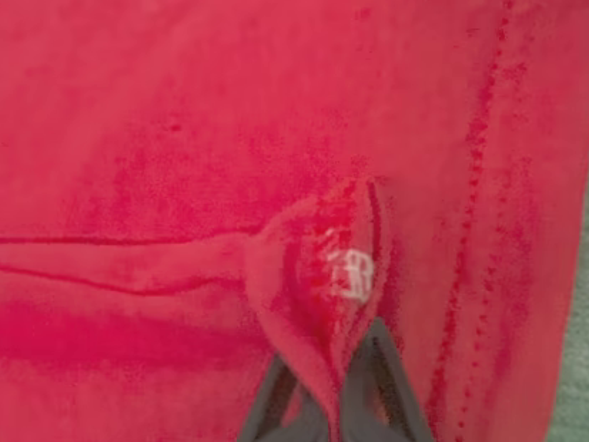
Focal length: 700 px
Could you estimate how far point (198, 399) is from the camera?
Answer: 0.109 metres
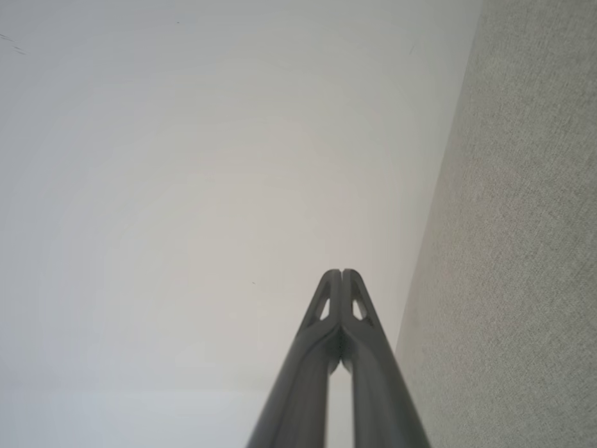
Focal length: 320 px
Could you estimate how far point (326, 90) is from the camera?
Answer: 0.520 metres
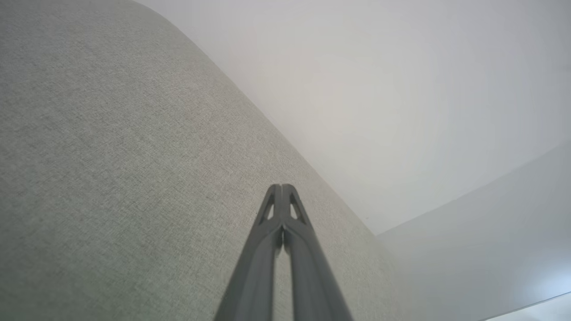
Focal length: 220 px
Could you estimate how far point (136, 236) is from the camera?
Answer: 0.164 metres
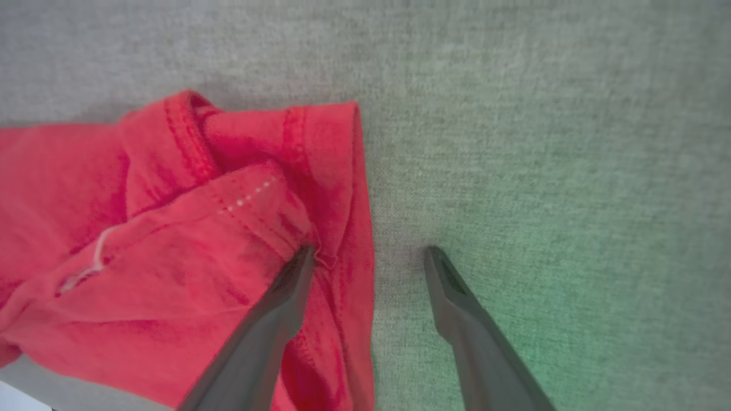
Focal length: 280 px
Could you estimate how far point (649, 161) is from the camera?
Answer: 0.067 metres
